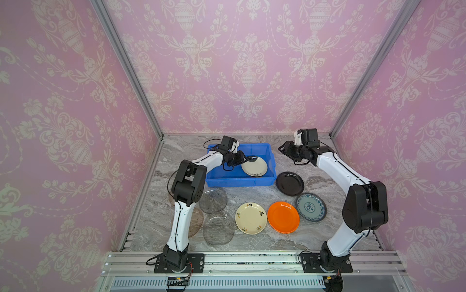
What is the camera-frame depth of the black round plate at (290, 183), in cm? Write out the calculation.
Actual size: about 14.7 cm
Edge pixels: (280, 173), (300, 193)
Size in pixels = sqrt((300 - 280)^2 + (193 - 173)^2) = 28 px
Focal length: about 180 px
Distance from the camera = focal length * actual size / size in pixels = 180 * 14.7 / 28 = 94.5 cm
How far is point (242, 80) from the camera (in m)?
0.972
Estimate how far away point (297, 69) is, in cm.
92.4
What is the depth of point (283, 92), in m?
1.025
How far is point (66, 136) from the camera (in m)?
0.594
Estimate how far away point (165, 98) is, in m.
1.061
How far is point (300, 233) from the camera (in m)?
0.832
